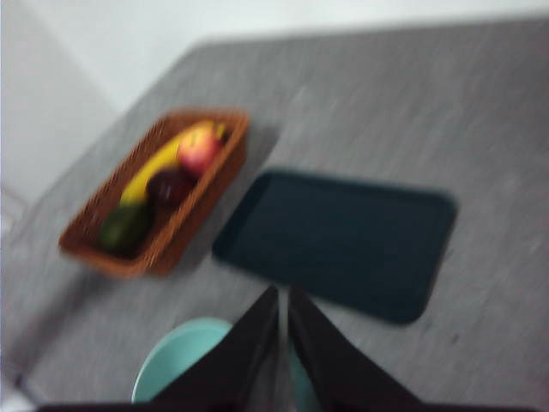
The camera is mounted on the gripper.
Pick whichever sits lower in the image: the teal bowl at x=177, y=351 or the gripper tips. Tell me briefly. In the image, the teal bowl at x=177, y=351 appears lower than the gripper tips.
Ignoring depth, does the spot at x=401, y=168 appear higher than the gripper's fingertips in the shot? Yes.
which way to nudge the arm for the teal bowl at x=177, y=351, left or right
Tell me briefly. Pretty sure it's left.
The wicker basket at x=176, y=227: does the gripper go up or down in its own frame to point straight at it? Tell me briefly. Move the gripper down.
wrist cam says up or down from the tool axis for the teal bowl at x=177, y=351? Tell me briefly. I'd say down.
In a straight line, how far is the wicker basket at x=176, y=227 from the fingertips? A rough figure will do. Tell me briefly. My estimate: 15 inches.
